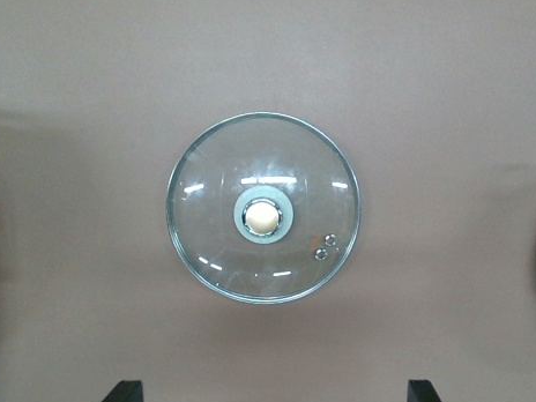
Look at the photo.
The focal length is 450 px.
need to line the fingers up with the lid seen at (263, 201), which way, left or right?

left

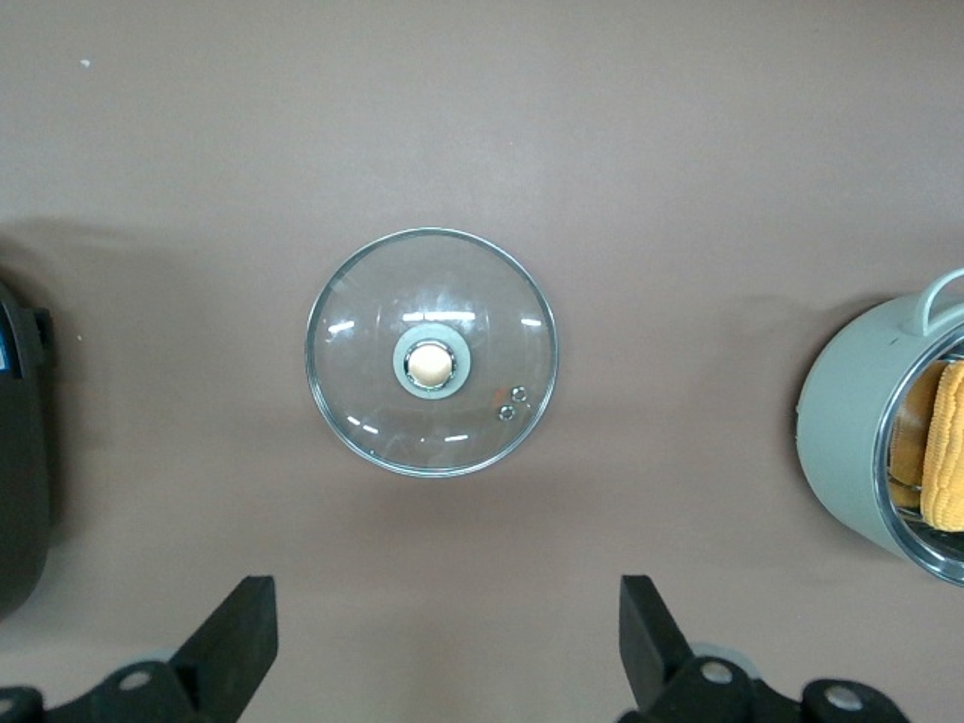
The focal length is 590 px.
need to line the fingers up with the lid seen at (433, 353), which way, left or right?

left

